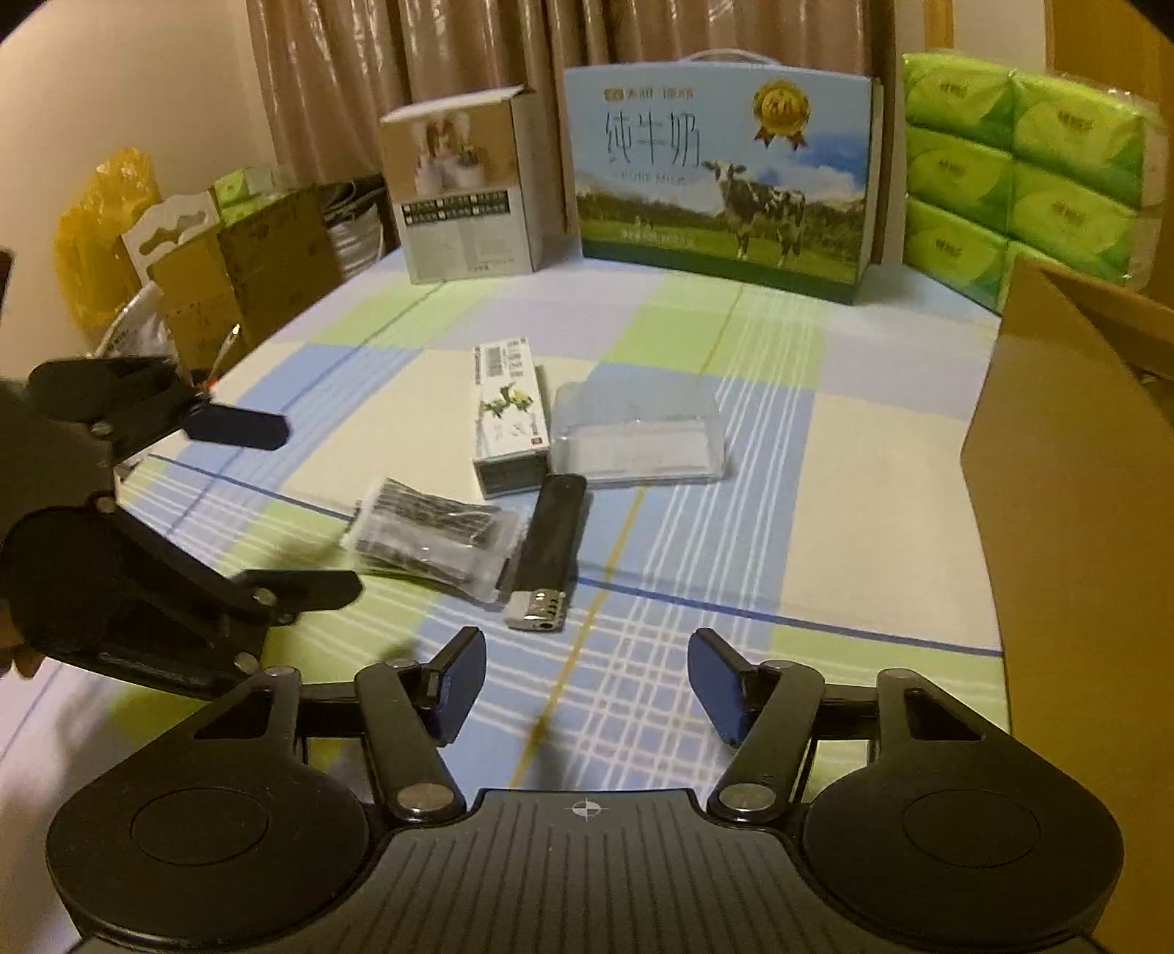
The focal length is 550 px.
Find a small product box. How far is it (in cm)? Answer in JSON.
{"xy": [511, 445], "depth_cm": 26.8}
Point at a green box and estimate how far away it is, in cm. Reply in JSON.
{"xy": [960, 253], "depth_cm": 40.2}
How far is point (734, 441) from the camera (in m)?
0.295
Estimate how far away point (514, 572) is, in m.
0.238
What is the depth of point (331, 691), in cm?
8.5
